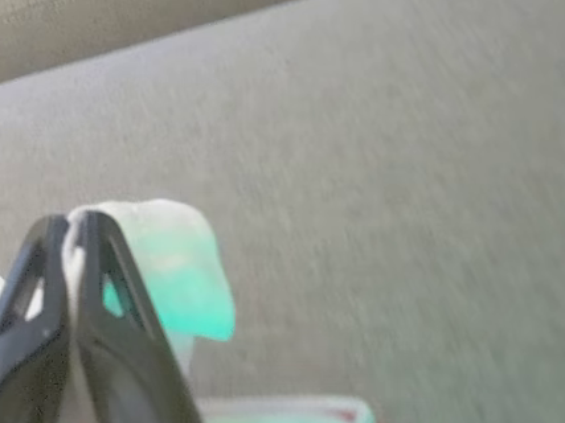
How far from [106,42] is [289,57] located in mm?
235

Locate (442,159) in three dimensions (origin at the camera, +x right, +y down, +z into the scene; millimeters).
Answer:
(46, -16, 221)

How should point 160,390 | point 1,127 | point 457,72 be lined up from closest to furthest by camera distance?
point 160,390 < point 457,72 < point 1,127

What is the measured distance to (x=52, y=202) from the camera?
239mm

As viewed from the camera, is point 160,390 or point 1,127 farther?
point 1,127

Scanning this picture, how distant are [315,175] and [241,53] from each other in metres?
0.09

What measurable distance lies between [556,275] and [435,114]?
0.224ft

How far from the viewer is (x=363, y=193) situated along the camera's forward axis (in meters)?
0.22

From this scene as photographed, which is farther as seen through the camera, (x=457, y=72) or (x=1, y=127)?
(x=1, y=127)

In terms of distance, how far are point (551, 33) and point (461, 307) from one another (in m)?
0.12

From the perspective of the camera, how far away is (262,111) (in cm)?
25.4

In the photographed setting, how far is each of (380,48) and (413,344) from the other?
0.423 ft

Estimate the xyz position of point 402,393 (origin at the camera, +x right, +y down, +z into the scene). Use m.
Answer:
(0.027, 0.043, 0.173)

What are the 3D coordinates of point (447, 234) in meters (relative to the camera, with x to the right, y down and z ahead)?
(0.043, 0.006, 0.202)

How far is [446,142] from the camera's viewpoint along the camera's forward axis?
0.739ft

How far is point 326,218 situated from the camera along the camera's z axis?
0.695 ft

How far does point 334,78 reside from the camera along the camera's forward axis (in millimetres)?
260

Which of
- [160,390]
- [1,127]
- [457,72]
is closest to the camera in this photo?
[160,390]

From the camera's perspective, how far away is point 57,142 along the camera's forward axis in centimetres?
26.8

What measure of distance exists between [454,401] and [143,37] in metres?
0.37

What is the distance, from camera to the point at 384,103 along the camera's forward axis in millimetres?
244

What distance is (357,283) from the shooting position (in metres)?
0.19
